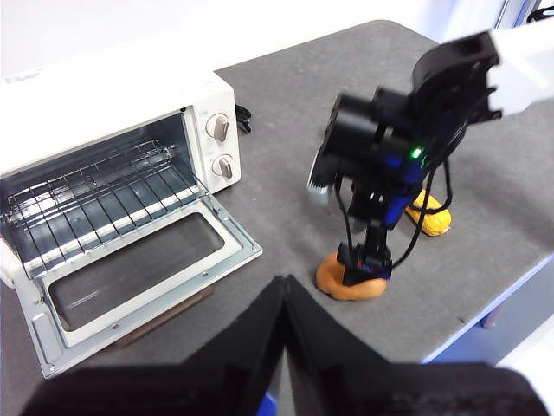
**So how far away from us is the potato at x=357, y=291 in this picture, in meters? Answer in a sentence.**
Looking through the camera, the potato at x=357, y=291 is about 0.523 meters away.

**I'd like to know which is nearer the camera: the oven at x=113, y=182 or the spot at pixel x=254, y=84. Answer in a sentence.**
Looking at the oven at x=113, y=182 and the spot at pixel x=254, y=84, what sits nearer the lens is the oven at x=113, y=182.

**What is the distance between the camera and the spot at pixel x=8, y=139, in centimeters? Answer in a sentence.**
The camera is separated from the spot at pixel x=8, y=139 by 44.3 centimeters.

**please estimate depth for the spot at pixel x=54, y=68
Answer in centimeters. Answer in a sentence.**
The distance between the lens and the spot at pixel x=54, y=68 is 54.3 centimeters.

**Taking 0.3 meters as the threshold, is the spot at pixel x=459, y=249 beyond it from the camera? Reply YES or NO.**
YES

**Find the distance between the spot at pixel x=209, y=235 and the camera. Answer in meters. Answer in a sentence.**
The range from the camera to the spot at pixel x=209, y=235 is 0.621 meters.

